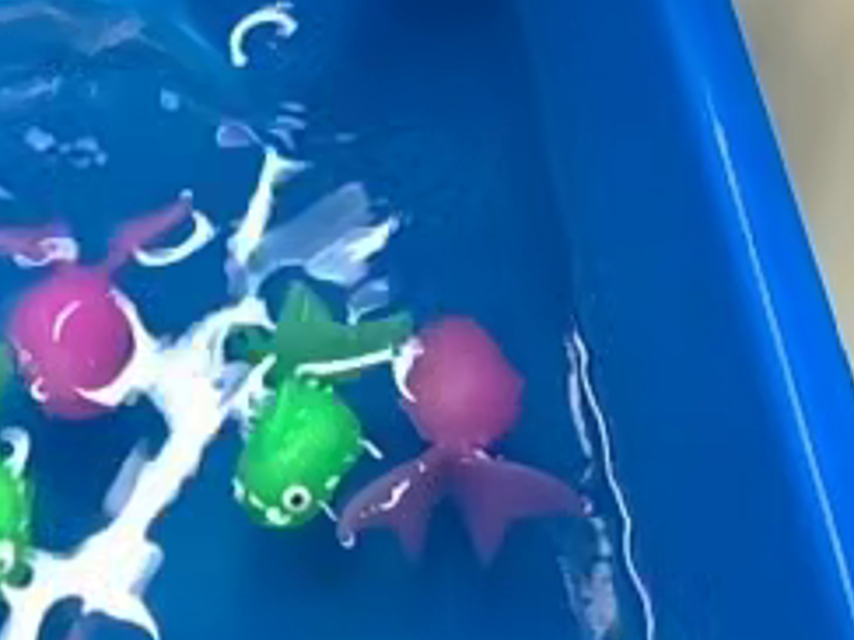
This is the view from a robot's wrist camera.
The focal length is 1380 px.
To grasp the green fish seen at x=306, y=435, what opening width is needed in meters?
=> Approximately 0.014 m.
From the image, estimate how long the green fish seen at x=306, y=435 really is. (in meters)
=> Looks like 0.021 m.
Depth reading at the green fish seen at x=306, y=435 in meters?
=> Maybe 0.193 m.
